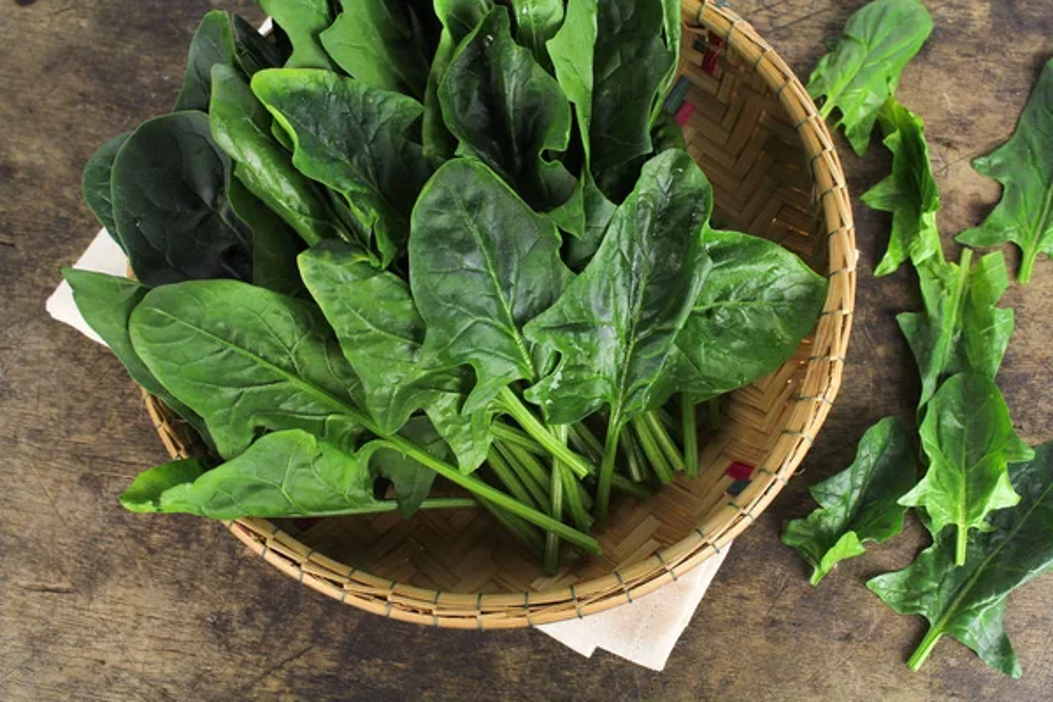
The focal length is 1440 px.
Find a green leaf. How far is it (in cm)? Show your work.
Pixel: (627, 299)
Edges: (567, 422), (694, 162)
Size in the image = √((694 - 567)² + (422 - 162)²) = 289 px
True size ≈ 13.0 cm
Distance = focal length · true size / size in the image = 1440 · 13.0 / 289 = 64.8 cm
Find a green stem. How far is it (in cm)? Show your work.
Pixel: (541, 434)
Edges: (501, 393), (587, 474)
Size in the image = √((587 - 501)² + (474 - 393)²) = 118 px
True size ≈ 5.7 cm
Distance = focal length · true size / size in the image = 1440 · 5.7 / 118 = 69.6 cm
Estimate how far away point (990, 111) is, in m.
0.832
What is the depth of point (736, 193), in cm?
80.7
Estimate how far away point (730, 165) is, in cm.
80.8
